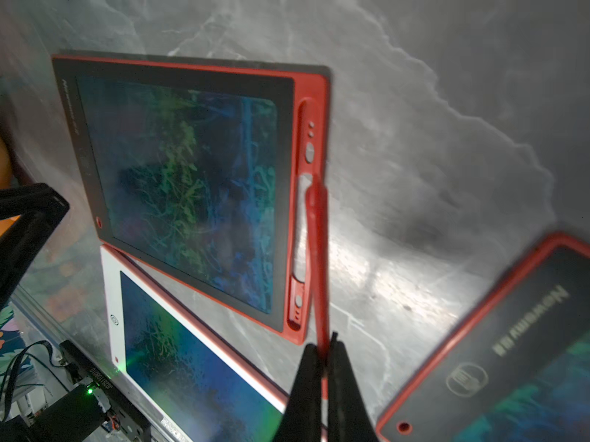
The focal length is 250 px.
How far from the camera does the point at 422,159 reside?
0.313ft

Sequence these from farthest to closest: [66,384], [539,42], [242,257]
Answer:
[66,384] → [242,257] → [539,42]

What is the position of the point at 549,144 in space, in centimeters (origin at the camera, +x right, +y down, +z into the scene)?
(8.4, -2.4, 7.6)

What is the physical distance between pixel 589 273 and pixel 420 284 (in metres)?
0.054

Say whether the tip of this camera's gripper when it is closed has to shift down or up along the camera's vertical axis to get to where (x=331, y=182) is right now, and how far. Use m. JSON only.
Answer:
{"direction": "up", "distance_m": 0.067}

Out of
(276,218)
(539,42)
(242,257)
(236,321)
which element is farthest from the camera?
(236,321)

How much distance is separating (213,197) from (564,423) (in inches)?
7.56

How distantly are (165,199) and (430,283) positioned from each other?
0.555ft

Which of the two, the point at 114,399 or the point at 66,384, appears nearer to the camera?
the point at 114,399

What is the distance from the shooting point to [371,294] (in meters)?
0.124

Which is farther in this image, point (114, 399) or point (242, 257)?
point (114, 399)

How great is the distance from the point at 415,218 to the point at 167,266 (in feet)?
0.599

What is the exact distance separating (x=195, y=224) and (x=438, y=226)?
143 millimetres

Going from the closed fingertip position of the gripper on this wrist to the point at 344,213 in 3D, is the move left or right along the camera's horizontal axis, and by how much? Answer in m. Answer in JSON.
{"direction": "right", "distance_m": 0.018}

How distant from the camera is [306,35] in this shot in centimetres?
10.2

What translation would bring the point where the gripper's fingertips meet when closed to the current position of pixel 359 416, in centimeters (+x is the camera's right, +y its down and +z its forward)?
(0.9, -0.8, -3.9)

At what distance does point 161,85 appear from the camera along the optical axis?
0.147 m

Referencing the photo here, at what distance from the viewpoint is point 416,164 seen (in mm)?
97

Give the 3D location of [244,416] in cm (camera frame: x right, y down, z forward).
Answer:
(-4.2, 15.5, 21.5)

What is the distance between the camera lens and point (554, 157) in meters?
0.076

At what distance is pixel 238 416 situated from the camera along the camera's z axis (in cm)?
21.9

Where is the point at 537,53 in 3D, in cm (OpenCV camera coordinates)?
(7.5, -4.8, 7.2)

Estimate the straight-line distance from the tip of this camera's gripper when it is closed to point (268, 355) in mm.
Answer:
96

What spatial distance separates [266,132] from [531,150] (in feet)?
0.345

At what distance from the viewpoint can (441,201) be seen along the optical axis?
0.096 m

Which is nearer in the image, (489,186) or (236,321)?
(489,186)

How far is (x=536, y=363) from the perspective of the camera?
9.5cm
